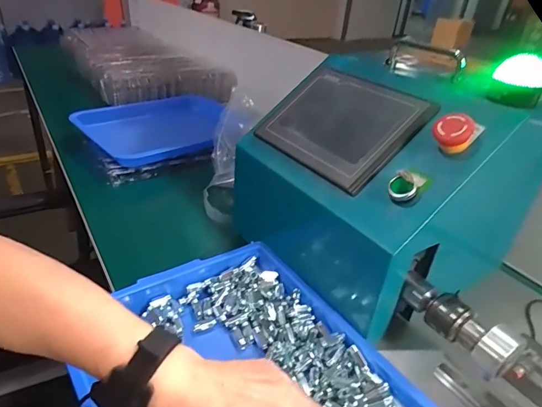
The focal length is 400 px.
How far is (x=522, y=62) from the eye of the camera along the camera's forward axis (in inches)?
17.18

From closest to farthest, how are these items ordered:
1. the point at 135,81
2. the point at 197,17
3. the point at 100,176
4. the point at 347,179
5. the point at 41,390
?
the point at 347,179
the point at 41,390
the point at 100,176
the point at 135,81
the point at 197,17

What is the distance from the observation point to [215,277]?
54.4 centimetres

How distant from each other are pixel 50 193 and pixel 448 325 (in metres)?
0.871

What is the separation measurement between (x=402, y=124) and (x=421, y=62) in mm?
130

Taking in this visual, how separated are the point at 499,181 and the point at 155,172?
0.622 meters

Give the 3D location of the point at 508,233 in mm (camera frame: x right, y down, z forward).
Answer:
(331, 41, 574)

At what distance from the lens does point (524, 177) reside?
543mm

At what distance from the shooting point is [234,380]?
310mm

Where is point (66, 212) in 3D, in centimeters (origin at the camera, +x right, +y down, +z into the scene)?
(-49.5, 2.2, 94.5)

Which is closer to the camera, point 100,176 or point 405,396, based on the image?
point 405,396

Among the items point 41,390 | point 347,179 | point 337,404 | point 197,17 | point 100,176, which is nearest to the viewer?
point 337,404

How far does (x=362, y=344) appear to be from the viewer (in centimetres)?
45.2

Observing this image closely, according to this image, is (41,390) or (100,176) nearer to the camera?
(41,390)

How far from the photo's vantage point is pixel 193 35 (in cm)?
140.8

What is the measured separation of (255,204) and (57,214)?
0.568 m

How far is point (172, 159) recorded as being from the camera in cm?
85.4

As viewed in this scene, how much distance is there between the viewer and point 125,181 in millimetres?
800

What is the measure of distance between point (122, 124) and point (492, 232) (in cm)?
85.1

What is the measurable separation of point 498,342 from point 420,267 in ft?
0.380

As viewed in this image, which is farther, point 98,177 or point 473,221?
point 98,177

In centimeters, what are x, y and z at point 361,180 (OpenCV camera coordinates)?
(10.1, -2.6, 45.6)

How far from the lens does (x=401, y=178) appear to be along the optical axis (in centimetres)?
42.4
